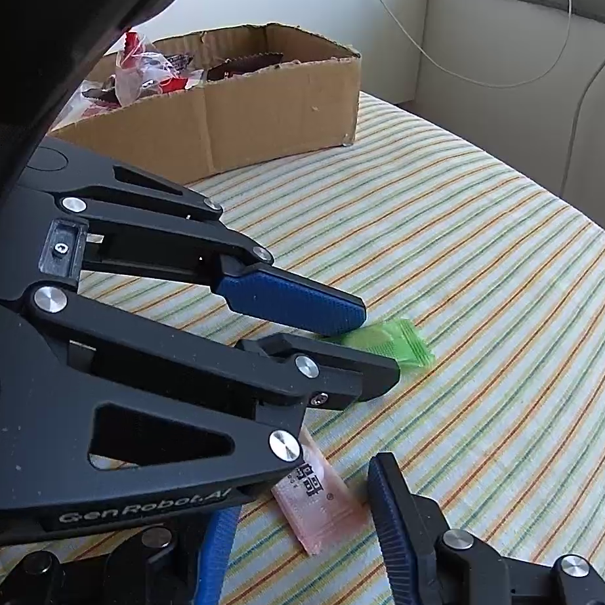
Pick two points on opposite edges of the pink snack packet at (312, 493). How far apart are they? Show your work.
Actual span ≈ 2.1 cm
Opposite edges: (284, 516), (338, 474)
Span in pixels = sqrt((338 - 284)^2 + (516 - 474)^2) = 68 px
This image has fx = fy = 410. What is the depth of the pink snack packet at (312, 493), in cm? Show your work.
Distance = focal length * actual span / span in pixels = 410 * 2.1 / 68 = 12.7 cm
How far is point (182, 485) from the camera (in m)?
0.061
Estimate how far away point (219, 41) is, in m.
0.269
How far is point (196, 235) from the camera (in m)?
0.115
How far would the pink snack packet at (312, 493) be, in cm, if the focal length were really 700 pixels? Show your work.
Distance = focal length * actual span / span in pixels = 700 * 2.1 / 68 = 21.6 cm
